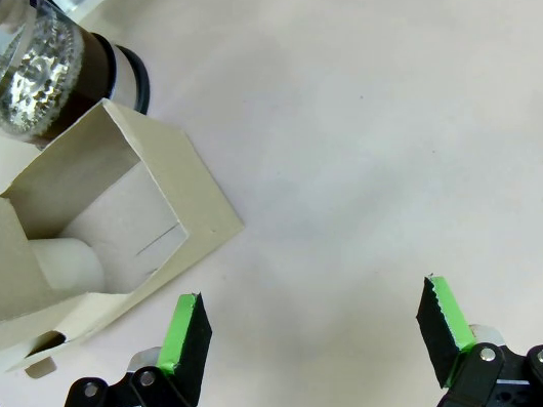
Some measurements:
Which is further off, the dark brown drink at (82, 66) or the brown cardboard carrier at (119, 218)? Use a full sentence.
Checking the dark brown drink at (82, 66) against the brown cardboard carrier at (119, 218), the farther from the camera turns out to be the brown cardboard carrier.

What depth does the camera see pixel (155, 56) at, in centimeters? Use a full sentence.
From where the picture was taken, pixel (155, 56) is about 26.1 cm away.

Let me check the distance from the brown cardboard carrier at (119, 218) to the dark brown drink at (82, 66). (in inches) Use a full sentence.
The direct distance between the brown cardboard carrier at (119, 218) and the dark brown drink at (82, 66) works out to 4.5 in.

